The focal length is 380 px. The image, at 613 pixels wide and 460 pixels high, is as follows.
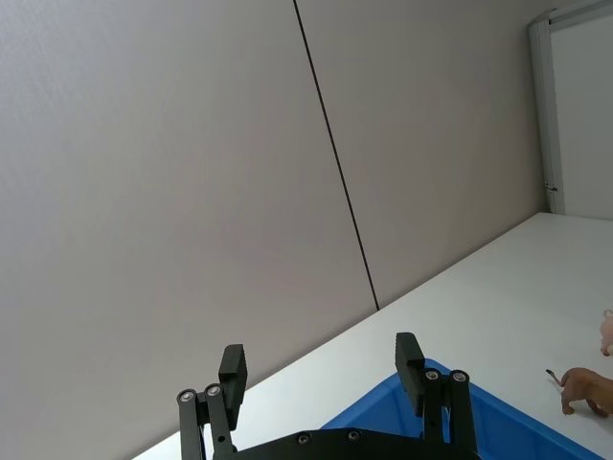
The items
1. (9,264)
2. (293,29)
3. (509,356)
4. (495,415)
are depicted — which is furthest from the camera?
(293,29)

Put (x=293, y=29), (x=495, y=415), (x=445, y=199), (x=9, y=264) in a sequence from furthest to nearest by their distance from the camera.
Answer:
(x=445, y=199) → (x=293, y=29) → (x=9, y=264) → (x=495, y=415)

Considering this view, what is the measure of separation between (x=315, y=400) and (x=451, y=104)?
1.640 ft

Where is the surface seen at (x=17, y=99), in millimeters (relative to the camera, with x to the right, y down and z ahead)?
(-284, -123, 366)

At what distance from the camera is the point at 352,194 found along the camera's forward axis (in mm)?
562

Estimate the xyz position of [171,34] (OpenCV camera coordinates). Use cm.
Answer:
(-15.3, -21.4, 42.0)

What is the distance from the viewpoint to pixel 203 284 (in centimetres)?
47.8

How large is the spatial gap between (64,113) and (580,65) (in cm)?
74.8

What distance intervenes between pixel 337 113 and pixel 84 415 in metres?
0.493

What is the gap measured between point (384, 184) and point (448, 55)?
9.38 inches

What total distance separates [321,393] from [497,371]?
211 millimetres

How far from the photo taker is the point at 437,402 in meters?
0.154

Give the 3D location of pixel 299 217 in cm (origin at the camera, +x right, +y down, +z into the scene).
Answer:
(-1.2, -1.0, 52.6)

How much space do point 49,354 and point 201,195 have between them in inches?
9.43

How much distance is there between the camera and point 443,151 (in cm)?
63.1

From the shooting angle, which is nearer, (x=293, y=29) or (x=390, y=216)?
(x=293, y=29)

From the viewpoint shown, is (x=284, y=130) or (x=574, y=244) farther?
(x=574, y=244)

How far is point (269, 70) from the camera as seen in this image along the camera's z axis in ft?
1.566

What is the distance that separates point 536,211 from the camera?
2.527 feet

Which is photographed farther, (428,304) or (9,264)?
(428,304)

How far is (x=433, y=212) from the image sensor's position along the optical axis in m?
0.641

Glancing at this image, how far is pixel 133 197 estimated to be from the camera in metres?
0.426

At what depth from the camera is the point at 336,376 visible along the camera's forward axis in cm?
49.8
